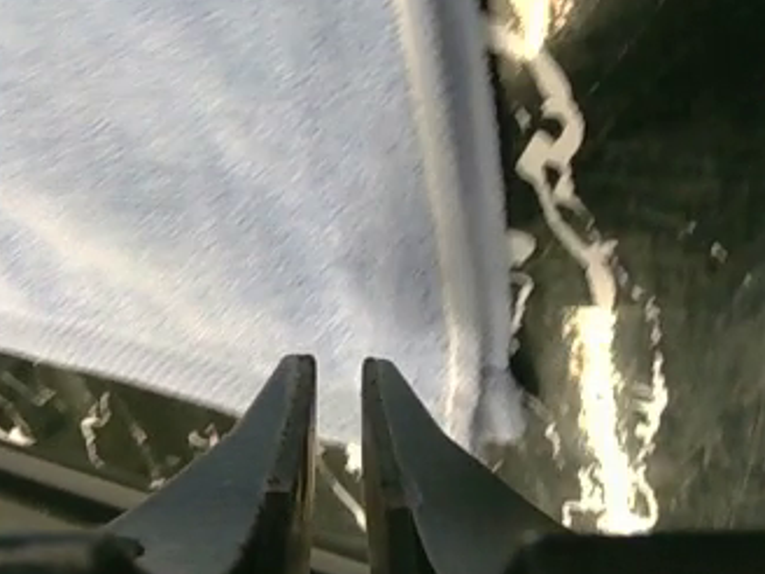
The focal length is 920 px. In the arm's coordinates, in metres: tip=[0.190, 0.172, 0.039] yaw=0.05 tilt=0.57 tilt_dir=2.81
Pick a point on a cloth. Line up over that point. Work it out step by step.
Cloth: at (50, 15)
Going straight down, the gripper lands at: (411, 287)
Error right in the image ~ -0.075 m
Error up in the image ~ 0.039 m
Image right, in the arm's axes = (cos(yaw), sin(yaw)) = (cos(0.05), sin(0.05)) = (0.999, 0.050)
Image up, in the arm's axes = (-sin(yaw), cos(yaw)) = (-0.050, 0.999)
Move = error right * image right + error up * image up = -0.075 * (0.999, 0.050) + 0.039 * (-0.050, 0.999) = (-0.077, 0.035) m
Target = tip + move = (0.190, 0.172) + (-0.077, 0.035) = (0.113, 0.207) m
Length of the move = sqrt((-0.077)**2 + 0.035**2) = 0.085 m
Already lined up (within 0.02 m)? 0.085 >= 0.02, so no
